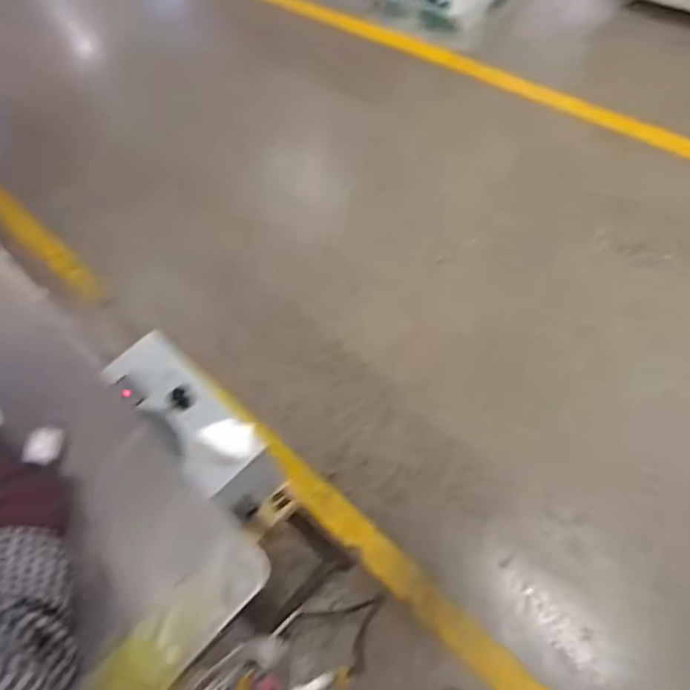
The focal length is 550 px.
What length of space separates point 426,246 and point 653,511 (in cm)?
110.9

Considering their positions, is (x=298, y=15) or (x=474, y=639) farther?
(x=298, y=15)

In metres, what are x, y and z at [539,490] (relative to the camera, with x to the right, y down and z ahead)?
(0.489, 0.366, 1.386)

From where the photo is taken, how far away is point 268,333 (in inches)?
69.42

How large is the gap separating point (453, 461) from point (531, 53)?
6.174 ft

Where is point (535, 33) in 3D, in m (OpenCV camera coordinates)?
(0.805, -1.320, 2.325)

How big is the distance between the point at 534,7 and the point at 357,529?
7.184 ft

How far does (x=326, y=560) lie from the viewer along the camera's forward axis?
1345mm

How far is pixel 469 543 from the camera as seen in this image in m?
1.400

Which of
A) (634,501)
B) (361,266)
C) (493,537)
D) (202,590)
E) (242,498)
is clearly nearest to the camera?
(202,590)

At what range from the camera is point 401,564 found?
133.2cm

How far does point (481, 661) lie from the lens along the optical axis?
124.9 cm

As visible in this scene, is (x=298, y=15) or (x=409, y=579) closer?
(x=409, y=579)

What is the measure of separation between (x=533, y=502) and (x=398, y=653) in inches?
19.14

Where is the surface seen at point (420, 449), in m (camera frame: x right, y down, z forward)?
(0.210, 0.291, 1.534)

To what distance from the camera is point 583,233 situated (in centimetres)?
190.2

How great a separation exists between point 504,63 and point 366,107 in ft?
2.290

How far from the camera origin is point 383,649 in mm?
1279

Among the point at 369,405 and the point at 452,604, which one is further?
the point at 369,405

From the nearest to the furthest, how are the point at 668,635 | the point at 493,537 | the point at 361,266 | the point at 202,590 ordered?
the point at 202,590
the point at 668,635
the point at 493,537
the point at 361,266

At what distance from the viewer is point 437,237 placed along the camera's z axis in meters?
2.026

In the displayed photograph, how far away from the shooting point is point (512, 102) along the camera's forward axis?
77.77 inches

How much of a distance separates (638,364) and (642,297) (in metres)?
0.214
